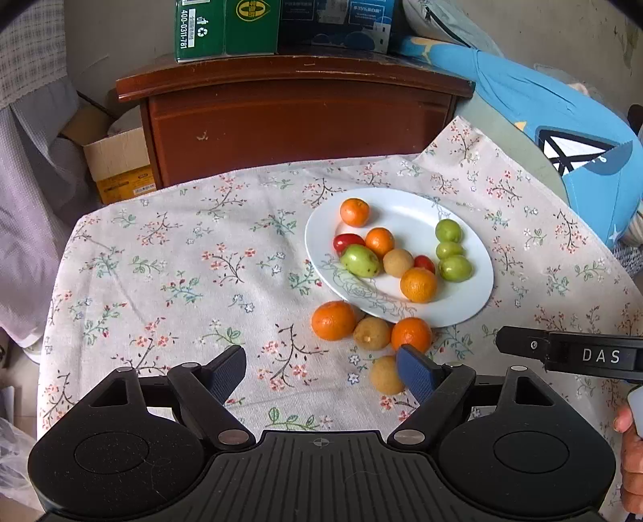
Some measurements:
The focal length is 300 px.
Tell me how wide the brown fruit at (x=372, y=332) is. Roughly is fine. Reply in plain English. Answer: Close to 3 cm.
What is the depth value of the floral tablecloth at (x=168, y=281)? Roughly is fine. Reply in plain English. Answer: Looks like 26 cm.
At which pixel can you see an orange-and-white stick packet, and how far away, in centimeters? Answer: I'd need a view that shows the orange-and-white stick packet, and this one doesn't.
